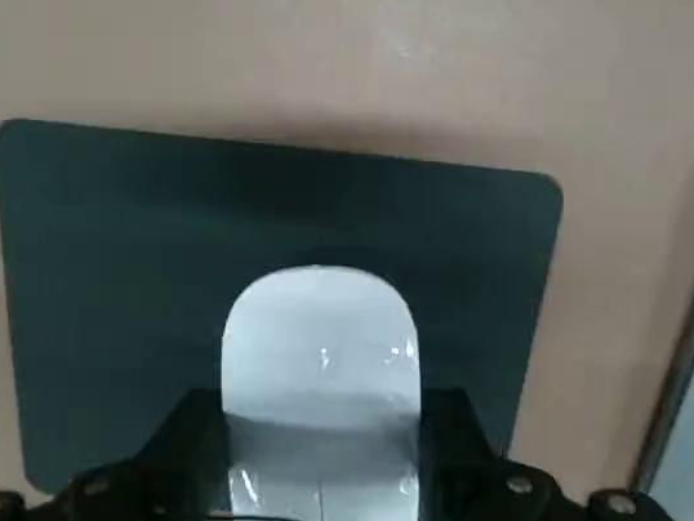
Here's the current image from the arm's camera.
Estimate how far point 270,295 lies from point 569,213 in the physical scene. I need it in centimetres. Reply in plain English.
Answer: Measured point to point, point 569,213 and point 270,295 are 11.9 cm apart.
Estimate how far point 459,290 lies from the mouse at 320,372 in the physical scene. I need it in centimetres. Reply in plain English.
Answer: Measured point to point, the mouse at 320,372 and point 459,290 are 8.0 cm apart.
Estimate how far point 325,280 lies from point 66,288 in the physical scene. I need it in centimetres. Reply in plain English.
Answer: Measured point to point, point 66,288 and point 325,280 are 12.6 cm apart.
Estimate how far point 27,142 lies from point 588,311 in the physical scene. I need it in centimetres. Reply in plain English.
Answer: Measured point to point, point 588,311 and point 27,142 are 22.1 cm apart.
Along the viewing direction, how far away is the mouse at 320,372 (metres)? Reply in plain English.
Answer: The range from the camera to the mouse at 320,372 is 0.132 m.
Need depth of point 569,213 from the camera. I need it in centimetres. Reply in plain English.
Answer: Along the camera's viewing axis, point 569,213 is 18.4 cm out.
